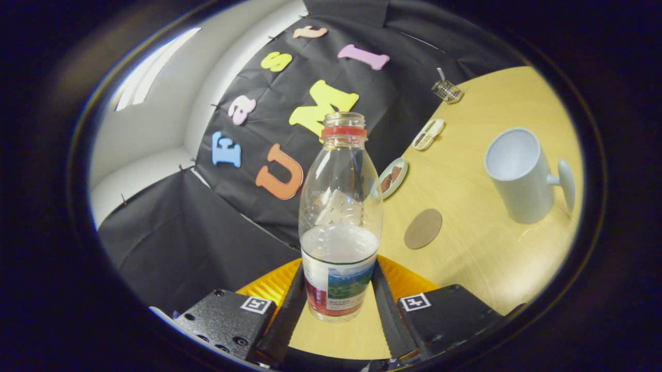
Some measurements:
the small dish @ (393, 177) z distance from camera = 576mm
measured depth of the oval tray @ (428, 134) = 537mm
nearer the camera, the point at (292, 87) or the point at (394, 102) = The point at (394, 102)
